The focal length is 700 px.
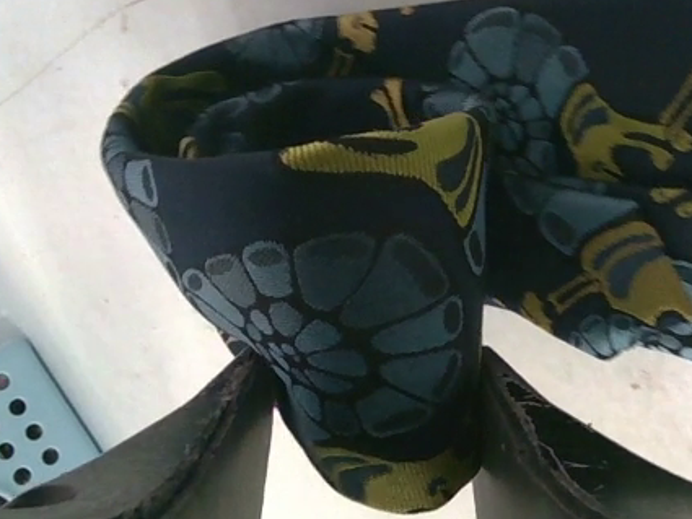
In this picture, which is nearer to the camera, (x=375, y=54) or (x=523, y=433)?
(x=523, y=433)

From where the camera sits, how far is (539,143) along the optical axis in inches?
5.48

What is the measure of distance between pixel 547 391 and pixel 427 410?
75 mm

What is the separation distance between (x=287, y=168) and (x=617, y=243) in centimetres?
7.0

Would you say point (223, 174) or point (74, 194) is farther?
point (74, 194)

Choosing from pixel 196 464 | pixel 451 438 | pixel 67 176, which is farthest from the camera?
pixel 67 176

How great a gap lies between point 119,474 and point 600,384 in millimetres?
122

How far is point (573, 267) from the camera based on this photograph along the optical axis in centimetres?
13.7

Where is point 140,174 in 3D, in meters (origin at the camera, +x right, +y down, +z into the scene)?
(-0.030, -0.013, 0.106)

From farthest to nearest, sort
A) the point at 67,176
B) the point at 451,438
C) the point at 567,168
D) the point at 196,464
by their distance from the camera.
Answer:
the point at 67,176
the point at 567,168
the point at 451,438
the point at 196,464

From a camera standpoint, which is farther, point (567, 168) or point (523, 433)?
point (567, 168)

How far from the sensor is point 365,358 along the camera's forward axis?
0.105m

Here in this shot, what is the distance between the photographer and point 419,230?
98 millimetres

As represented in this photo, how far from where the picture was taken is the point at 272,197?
0.096 meters

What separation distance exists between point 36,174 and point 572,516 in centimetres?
26.3

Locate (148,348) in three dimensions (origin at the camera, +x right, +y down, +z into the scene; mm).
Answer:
(-81, 37, 292)

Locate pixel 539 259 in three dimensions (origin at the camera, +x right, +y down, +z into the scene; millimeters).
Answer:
(40, 0, 141)

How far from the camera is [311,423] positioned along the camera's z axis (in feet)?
0.374

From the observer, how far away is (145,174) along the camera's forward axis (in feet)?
0.346

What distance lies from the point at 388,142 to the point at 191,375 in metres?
0.208

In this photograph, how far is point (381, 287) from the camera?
100mm

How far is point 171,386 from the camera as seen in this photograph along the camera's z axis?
0.294m
